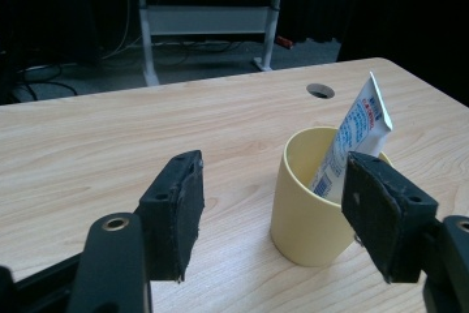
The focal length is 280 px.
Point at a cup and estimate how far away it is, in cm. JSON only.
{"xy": [312, 231], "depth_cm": 20.8}
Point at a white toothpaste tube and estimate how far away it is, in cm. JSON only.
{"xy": [366, 127], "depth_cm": 17.4}
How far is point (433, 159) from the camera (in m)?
0.388
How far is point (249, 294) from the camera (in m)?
0.231
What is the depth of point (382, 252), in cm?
7.7
